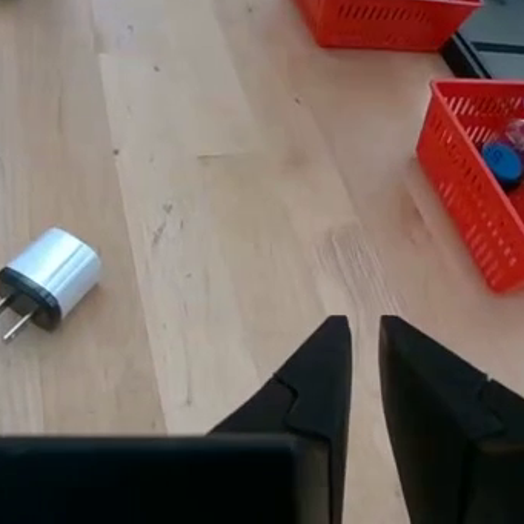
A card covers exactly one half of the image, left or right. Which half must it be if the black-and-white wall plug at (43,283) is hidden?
left
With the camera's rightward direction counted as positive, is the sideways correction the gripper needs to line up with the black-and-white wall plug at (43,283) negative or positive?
negative
